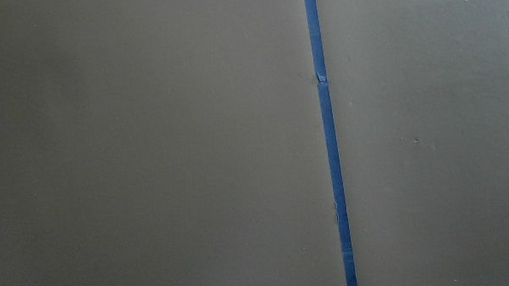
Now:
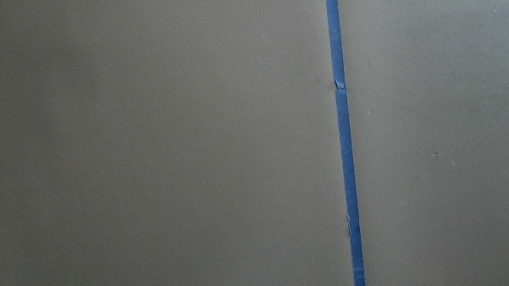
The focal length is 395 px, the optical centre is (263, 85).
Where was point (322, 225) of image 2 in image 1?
[311, 213]
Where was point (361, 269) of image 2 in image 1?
[350, 254]
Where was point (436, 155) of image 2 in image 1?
[417, 141]
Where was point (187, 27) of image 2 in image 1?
[173, 30]
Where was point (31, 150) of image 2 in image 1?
[30, 153]
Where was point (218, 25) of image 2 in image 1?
[202, 27]
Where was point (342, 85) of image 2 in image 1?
[324, 78]
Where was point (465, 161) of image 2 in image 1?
[445, 145]
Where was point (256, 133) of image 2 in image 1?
[244, 127]
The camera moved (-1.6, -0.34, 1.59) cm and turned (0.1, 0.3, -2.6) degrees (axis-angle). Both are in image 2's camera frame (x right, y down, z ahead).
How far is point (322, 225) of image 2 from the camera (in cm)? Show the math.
Same point in image 1: (311, 213)
Lens distortion: small
With the camera's turn undone = (311, 213) rotated by (-0.1, -0.3, 2.6) degrees = (303, 216)
Parallax in x = 303 - 322 = -19 px
Pixels from centre = 303 - 263 = 40 px
Depth = (focal length * move right - pixels from centre * move ahead) / parallax = (395 * (-1.6) - 40 * 1.59) / (-19) = (-632 - 63.6) / (-19) = -695.6 / (-19) = 36.6 cm
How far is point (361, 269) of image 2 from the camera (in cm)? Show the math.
Same point in image 1: (350, 254)
Lens distortion: small
With the camera's turn undone = (350, 254) rotated by (-0.1, -0.3, 2.6) degrees = (340, 258)
Parallax in x = 340 - 361 = -21 px
Pixels from centre = 340 - 263 = 77 px
Depth = (focal length * move right - pixels from centre * move ahead) / parallax = (395 * (-1.6) - 77 * 1.59) / (-21) = (-632 - 122.43) / (-21) = -754.43 / (-21) = 35.9 cm
